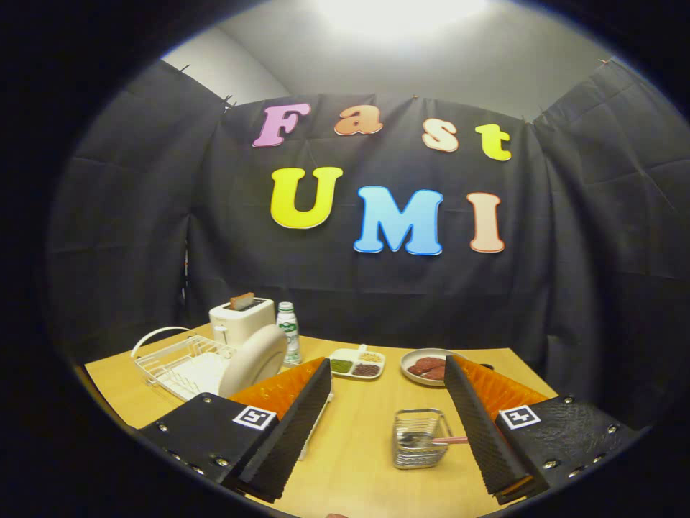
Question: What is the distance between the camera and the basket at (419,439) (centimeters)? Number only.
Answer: 25

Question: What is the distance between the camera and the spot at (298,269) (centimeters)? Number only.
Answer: 97

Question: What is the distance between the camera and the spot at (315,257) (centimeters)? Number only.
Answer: 97

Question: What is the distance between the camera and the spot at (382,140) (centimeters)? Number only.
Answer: 98

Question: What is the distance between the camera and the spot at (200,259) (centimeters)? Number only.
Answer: 103

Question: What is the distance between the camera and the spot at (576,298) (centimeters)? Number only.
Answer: 59

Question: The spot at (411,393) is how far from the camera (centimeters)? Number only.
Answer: 42

